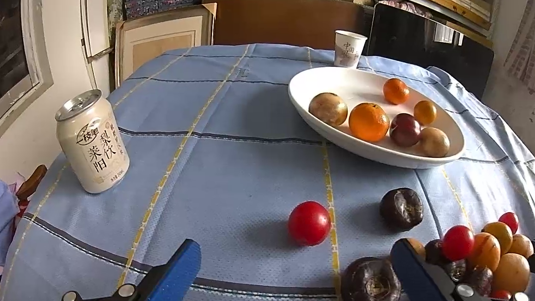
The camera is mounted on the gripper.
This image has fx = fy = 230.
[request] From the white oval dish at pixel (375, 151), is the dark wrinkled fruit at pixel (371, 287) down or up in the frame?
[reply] down
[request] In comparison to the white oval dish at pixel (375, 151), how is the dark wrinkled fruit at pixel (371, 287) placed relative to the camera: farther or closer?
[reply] closer
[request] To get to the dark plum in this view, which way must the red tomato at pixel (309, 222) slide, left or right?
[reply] right
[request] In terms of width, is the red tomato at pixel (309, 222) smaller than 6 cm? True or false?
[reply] True
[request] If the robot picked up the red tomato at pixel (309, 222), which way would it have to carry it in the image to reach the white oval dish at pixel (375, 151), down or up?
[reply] up
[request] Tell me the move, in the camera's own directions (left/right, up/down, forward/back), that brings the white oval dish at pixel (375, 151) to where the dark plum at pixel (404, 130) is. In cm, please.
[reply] right 5.1 / up 3.0 / forward 3.7
